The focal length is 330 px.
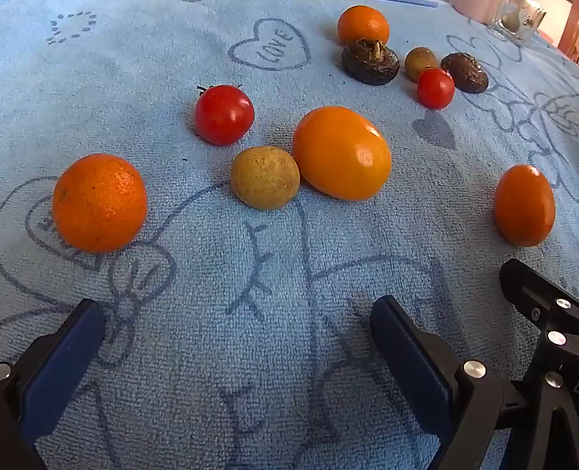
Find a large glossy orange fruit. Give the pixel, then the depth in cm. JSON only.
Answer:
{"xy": [342, 152], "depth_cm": 12.4}

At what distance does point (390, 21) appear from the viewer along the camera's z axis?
10.10 inches

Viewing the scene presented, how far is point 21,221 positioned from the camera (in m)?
0.11

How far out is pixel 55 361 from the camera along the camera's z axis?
0.07 meters

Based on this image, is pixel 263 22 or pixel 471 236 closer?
pixel 471 236

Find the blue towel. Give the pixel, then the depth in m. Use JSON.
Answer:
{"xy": [26, 111], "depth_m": 0.146}

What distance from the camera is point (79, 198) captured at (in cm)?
9.4

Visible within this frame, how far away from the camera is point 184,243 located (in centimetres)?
12.4

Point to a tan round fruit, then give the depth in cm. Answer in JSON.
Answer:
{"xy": [265, 177], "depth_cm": 12.0}

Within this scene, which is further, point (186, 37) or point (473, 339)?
point (186, 37)

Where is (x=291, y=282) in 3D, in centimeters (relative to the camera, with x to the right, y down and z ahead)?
(0.1, 1.7, 12.0)

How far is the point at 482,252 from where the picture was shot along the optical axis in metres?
0.14

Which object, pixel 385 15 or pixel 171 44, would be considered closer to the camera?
pixel 171 44

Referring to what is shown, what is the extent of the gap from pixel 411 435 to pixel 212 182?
12.9 cm

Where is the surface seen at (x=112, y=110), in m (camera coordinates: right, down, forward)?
(-0.099, -0.070, 0.157)

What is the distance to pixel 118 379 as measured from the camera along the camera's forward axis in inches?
3.55

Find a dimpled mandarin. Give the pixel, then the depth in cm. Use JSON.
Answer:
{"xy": [99, 203], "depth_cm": 9.6}

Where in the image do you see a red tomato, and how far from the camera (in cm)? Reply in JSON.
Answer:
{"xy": [223, 115], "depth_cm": 13.8}

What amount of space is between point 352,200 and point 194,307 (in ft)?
0.25

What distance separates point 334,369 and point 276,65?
18.1cm

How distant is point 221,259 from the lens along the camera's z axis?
12.1cm

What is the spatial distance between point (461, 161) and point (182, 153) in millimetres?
153
